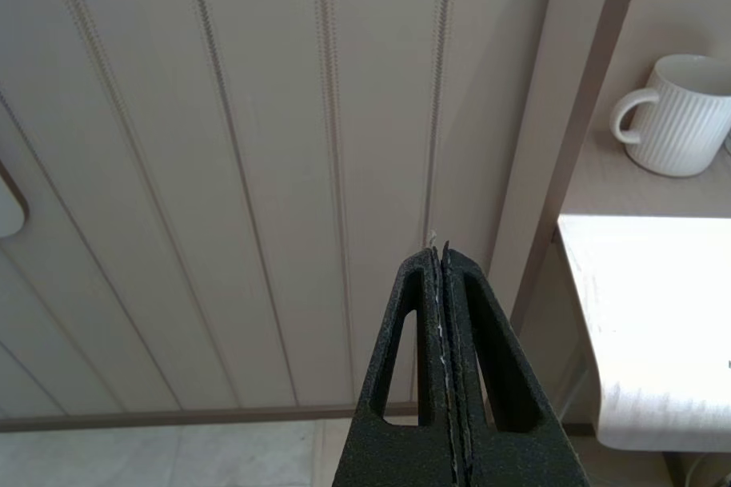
the ribbed white mug measured width (cm) = 10.1
the ribbed white mug depth estimate (cm) = 49.9
